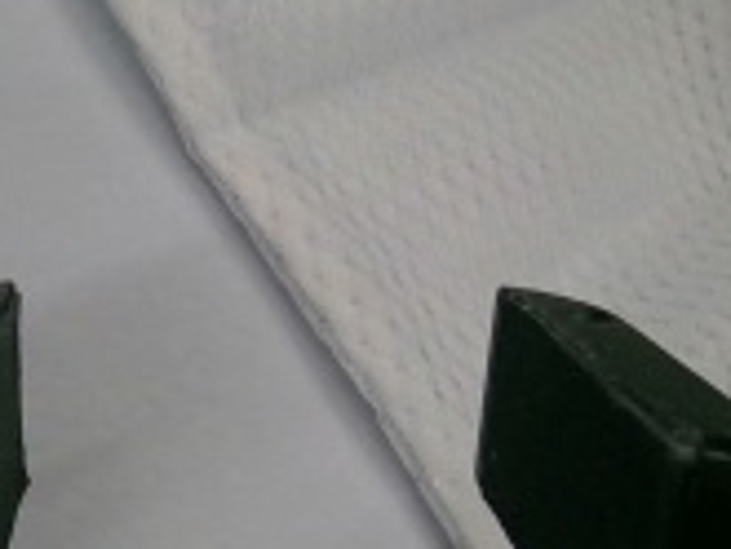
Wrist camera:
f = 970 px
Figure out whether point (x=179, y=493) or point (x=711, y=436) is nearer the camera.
From the camera's viewpoint, the closer of point (x=711, y=436) and point (x=179, y=493) is point (x=711, y=436).
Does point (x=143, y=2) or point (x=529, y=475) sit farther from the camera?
Checking point (x=143, y=2) against point (x=529, y=475), the farther from the camera turns out to be point (x=143, y=2).
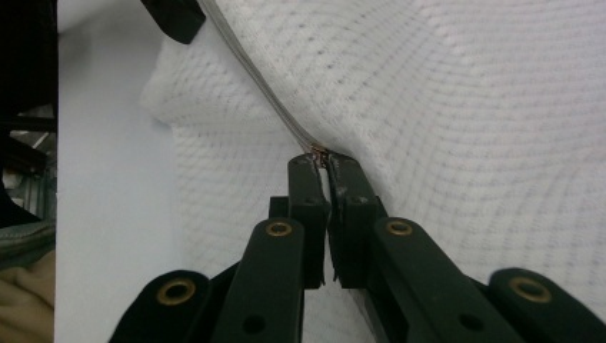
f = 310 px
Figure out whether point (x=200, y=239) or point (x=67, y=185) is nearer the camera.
From the camera's viewpoint, the closer of point (x=67, y=185) and point (x=200, y=239) is point (x=200, y=239).
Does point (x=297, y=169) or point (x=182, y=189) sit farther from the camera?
Checking point (x=297, y=169) against point (x=182, y=189), the farther from the camera turns out to be point (x=182, y=189).
